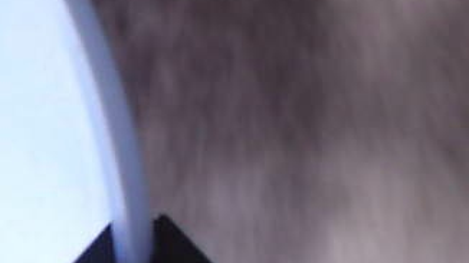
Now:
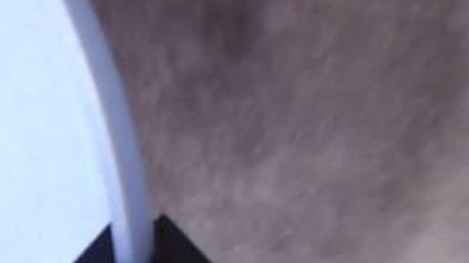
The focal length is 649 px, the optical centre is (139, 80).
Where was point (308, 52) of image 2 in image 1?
[312, 18]
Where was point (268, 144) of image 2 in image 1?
[257, 147]
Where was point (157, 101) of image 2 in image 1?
hidden
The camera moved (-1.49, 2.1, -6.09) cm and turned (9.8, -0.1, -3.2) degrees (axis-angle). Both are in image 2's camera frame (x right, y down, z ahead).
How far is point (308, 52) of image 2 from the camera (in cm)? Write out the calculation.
In image 1: (312, 18)
Lens distortion: small
Corrected for the turn = (312, 18) rotated by (-9.8, 0.1, 3.2) degrees = (313, 139)
Shift in y = 139 - 52 = 87 px
Pixels from centre = 139 - 80 = 59 px
Depth = (focal length * move down - pixels from centre * move ahead) / shift = (649 * 2.1 - 59 * (-6.09)) / 87 = (1362.9 - (-359.31)) / 87 = 1722.21 / 87 = 19.8 cm
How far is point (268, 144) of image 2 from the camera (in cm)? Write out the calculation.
In image 1: (257, 147)
Lens distortion: small
Corrected for the turn = (257, 147) rotated by (-9.8, 0.1, 3.2) degrees = (255, 269)
Shift in y = 269 - 144 = 125 px
Pixels from centre = 269 - 80 = 189 px
Depth = (focal length * move down - pixels from centre * move ahead) / shift = (649 * 2.1 - 189 * (-6.09)) / 125 = (1362.9 - (-1151.01)) / 125 = 2513.91 / 125 = 20.1 cm
